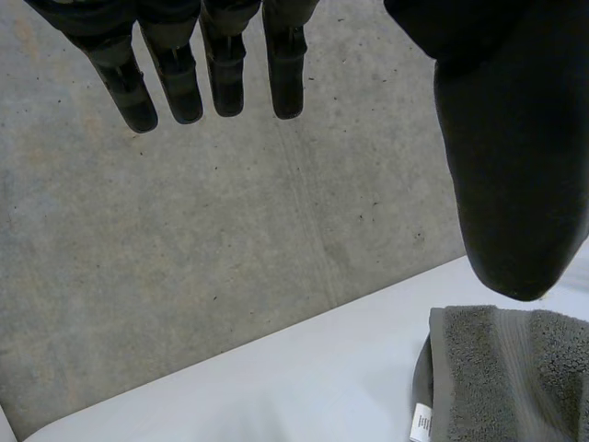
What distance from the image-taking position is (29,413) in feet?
1.900

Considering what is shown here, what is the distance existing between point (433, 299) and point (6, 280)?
2.259 feet

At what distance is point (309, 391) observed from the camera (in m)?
0.455

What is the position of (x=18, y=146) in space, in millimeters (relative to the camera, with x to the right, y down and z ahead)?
(-423, -118, 547)

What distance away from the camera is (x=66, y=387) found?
1.935 ft

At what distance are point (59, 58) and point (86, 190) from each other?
20.4 cm

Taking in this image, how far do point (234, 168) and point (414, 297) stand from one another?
39.4 centimetres

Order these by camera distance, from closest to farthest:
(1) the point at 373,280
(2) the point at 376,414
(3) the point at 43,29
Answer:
(2) the point at 376,414 → (3) the point at 43,29 → (1) the point at 373,280

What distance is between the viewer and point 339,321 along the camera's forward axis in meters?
0.635

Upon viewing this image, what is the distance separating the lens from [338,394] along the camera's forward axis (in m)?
0.433

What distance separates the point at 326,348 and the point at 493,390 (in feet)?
0.874

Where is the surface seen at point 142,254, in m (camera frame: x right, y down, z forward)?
(-0.257, 0.051, 0.605)

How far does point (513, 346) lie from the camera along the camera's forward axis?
338 mm

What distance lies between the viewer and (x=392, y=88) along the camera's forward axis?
2.298ft

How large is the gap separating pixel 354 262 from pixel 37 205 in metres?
0.550

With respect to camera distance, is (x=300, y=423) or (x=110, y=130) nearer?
(x=300, y=423)

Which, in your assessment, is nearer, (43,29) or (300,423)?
(300,423)

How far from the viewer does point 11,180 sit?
549 millimetres

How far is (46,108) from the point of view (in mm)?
551

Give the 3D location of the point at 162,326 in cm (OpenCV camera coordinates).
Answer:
(-23.0, 17.7, 62.2)

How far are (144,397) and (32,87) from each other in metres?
0.509

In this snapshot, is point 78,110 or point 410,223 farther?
point 410,223

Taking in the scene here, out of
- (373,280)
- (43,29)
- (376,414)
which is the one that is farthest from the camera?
(373,280)
